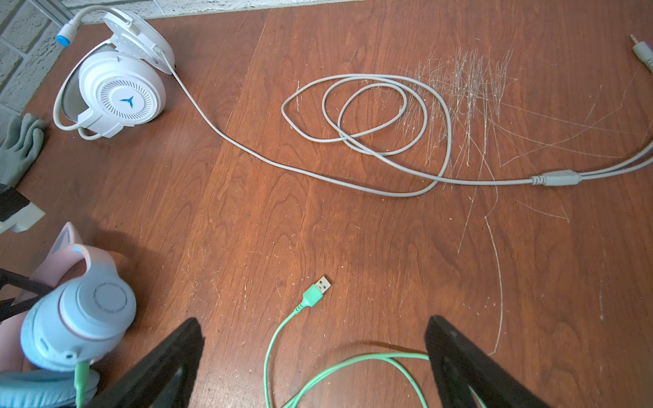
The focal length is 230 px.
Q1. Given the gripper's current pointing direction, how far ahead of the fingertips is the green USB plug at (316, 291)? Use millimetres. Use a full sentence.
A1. Along the gripper's pointing direction, the green USB plug at (316, 291) lies ahead of the fingertips by 106 mm.

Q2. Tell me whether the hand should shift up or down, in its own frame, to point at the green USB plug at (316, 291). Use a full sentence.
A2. For pointing at the green USB plug at (316, 291), the required vertical shift in the end effector's frame is down.

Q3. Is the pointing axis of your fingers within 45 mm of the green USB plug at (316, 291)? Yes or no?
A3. no

